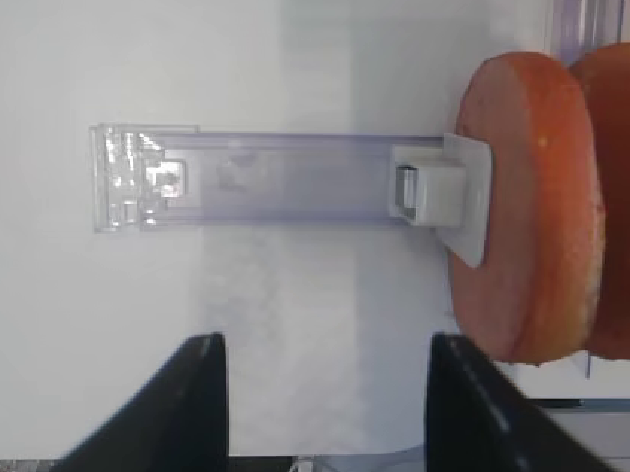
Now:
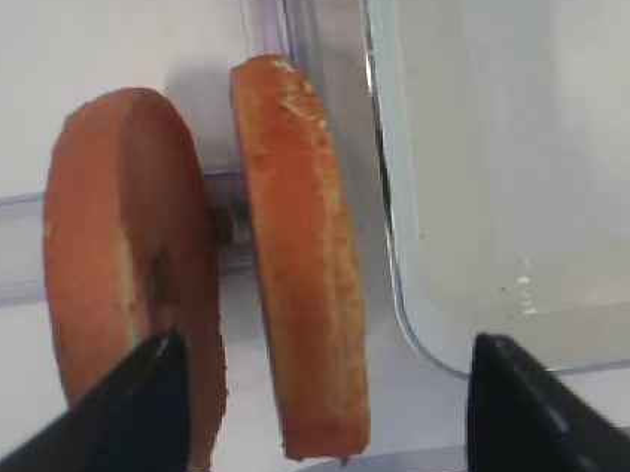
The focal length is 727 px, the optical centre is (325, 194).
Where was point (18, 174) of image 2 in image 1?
[336, 115]
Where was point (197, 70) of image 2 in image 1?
[500, 51]
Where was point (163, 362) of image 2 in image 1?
on the gripper
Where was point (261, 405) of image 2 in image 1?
hidden
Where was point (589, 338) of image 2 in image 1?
out of view
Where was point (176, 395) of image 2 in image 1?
on the gripper
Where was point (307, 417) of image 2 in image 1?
out of view
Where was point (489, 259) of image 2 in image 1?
out of view
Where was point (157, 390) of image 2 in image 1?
on the gripper
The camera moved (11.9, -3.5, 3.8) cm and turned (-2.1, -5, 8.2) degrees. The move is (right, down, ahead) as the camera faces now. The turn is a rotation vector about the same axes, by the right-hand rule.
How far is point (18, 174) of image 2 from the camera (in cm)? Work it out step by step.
Same point in image 1: (336, 115)
Lens distortion: small
Corrected for the turn = (336, 115) rotated by (2.1, 5, -8.2) degrees = (386, 82)
Disparity in x = 386 - 18 = 368 px
Pixels from centre = 386 - 325 = 61 px
Depth = (focal length * move right - pixels from centre * move ahead) / disparity = (727 * 11.9 - 61 * 3.8) / 368 = (8651.3 - 231.8) / 368 = 8419.5 / 368 = 22.9 cm
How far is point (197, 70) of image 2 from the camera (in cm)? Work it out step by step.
Same point in image 1: (500, 51)
Lens distortion: small
Corrected for the turn = (500, 51) rotated by (2.1, 5, -8.2) degrees = (545, -10)
Disparity in x = 545 - 197 = 348 px
Pixels from centre = 545 - 325 = 220 px
Depth = (focal length * move right - pixels from centre * move ahead) / disparity = (727 * 11.9 - 220 * 3.8) / 348 = (8651.3 - 836) / 348 = 7815.3 / 348 = 22.5 cm
